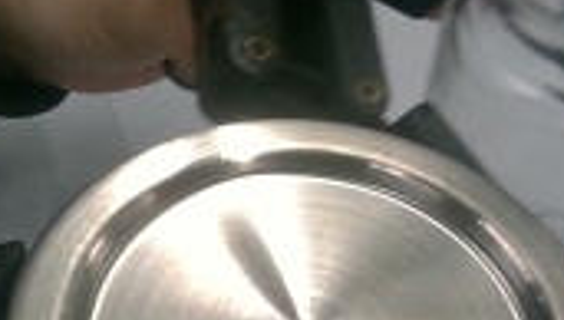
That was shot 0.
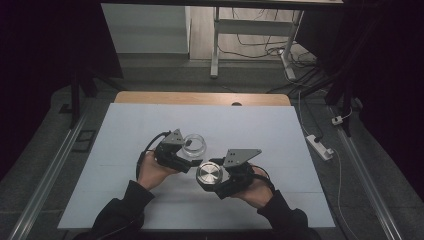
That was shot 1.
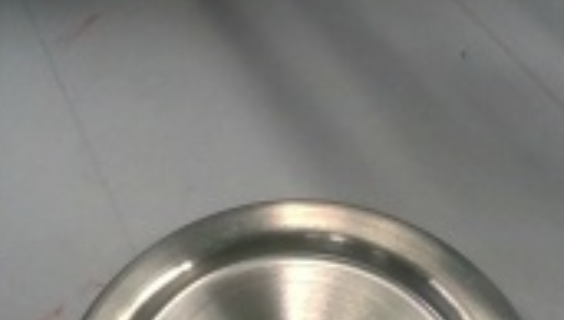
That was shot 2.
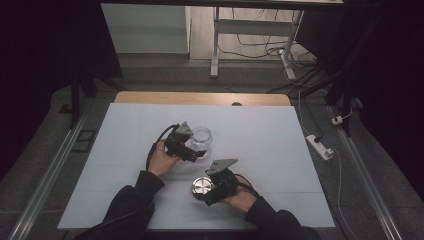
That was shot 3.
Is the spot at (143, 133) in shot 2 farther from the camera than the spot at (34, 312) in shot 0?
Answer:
Yes.
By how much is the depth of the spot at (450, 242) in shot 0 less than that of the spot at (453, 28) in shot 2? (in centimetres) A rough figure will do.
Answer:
9 centimeters.
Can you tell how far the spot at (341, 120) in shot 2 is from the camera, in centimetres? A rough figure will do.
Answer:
15 centimeters.
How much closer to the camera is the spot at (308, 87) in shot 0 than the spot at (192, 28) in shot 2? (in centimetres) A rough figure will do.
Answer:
3 centimeters.
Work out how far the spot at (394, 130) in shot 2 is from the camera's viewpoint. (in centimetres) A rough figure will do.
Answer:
15 centimeters.
